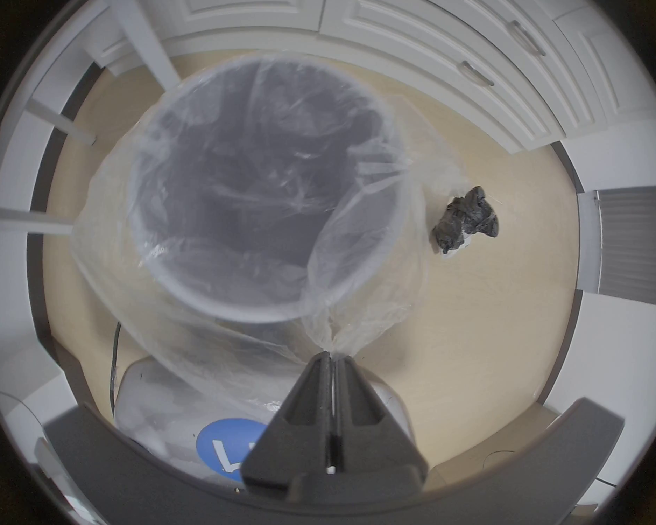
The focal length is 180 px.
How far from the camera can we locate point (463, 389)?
48.5 cm

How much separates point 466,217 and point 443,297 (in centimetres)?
23.4

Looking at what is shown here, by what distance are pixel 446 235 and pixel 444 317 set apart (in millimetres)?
243

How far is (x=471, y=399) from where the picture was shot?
50.8 centimetres

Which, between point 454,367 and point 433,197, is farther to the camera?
point 454,367

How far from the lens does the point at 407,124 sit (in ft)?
1.233

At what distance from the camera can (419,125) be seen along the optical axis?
0.384m

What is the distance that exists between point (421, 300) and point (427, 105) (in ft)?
1.829

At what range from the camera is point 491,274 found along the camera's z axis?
458 mm

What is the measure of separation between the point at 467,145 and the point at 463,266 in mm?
379

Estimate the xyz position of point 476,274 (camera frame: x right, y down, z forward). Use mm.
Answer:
(441, 35, 444)

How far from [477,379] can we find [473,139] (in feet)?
2.833

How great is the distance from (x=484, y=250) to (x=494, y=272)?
97 millimetres

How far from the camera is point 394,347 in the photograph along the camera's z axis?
0.412 m

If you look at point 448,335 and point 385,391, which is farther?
point 448,335

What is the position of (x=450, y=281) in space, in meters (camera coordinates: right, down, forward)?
(0.326, 0.050, 0.426)

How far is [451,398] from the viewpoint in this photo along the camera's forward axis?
1.563ft

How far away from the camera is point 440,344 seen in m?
0.438

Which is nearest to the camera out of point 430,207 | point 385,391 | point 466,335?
point 385,391

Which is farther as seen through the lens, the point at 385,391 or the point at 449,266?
the point at 449,266

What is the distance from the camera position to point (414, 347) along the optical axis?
423 millimetres

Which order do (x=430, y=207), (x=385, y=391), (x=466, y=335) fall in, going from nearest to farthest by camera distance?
1. (x=385, y=391)
2. (x=430, y=207)
3. (x=466, y=335)

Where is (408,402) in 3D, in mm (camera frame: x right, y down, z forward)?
(246, 427, 440)
